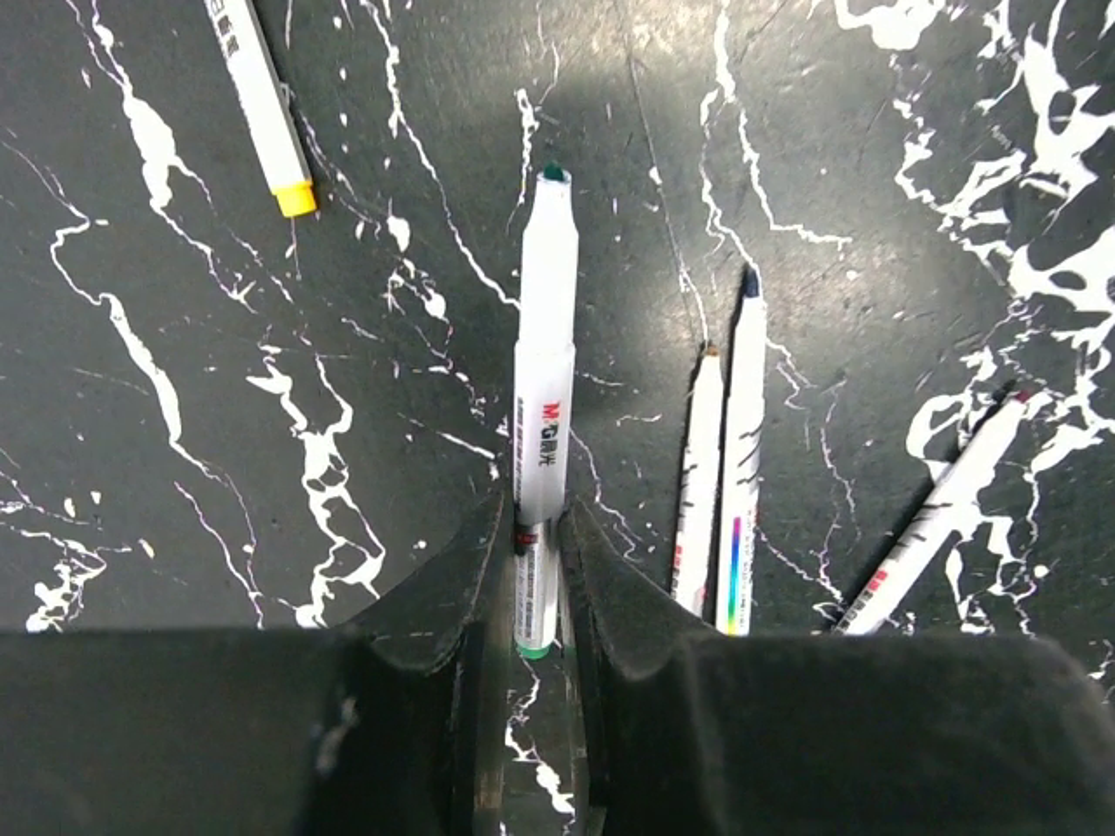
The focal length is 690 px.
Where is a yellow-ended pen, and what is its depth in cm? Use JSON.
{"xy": [262, 105], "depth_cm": 16.6}
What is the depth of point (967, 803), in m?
0.029
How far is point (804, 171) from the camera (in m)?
0.171
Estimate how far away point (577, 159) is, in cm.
17.4
